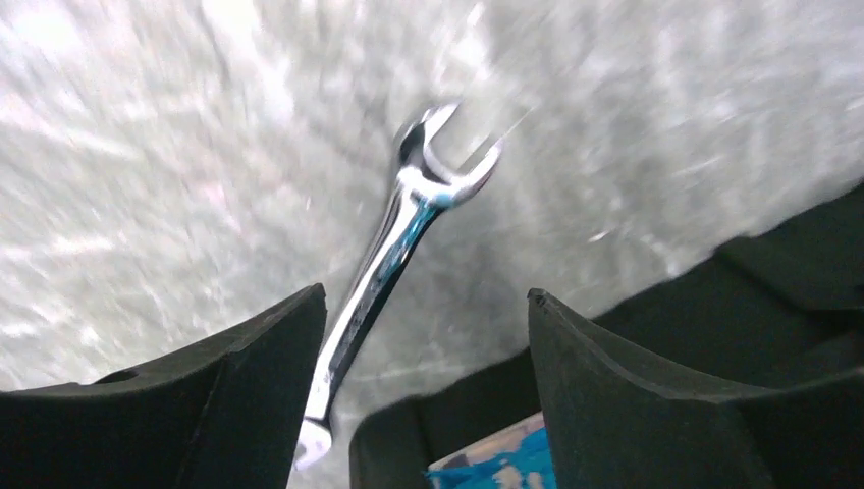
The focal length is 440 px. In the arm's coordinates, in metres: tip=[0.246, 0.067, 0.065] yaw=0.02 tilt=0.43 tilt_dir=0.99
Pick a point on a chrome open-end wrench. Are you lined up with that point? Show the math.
Chrome open-end wrench: at (430, 188)
Going straight down, the gripper lands at: (396, 223)
Offset right in the picture ~ 0.016 m
Offset up in the picture ~ 0.015 m
Picture right, in the arm's axes = (cos(yaw), sin(yaw)) = (cos(0.02), sin(0.02)) = (1.000, 0.020)
Picture up, in the arm's axes = (-sin(yaw), cos(yaw)) = (-0.020, 1.000)
Move = offset right * picture right + offset up * picture up = 0.016 * (1.000, 0.020) + 0.015 * (-0.020, 1.000) = (0.016, 0.015) m
Target = tip + move = (0.246, 0.067) + (0.016, 0.015) = (0.262, 0.082) m
Distance to move = sqrt(0.016**2 + 0.015**2) = 0.022 m
Lined up (within 0.02 m)? 0.022 >= 0.02, so no
